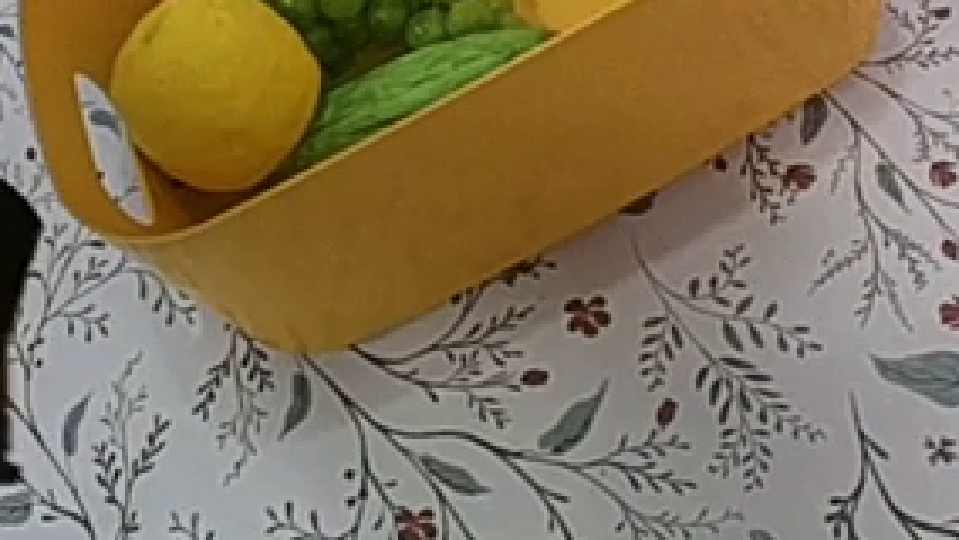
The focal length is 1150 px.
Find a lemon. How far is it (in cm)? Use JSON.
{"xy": [214, 79], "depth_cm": 40.1}
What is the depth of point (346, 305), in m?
0.390
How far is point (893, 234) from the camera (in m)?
0.380
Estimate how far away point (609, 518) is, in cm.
37.3
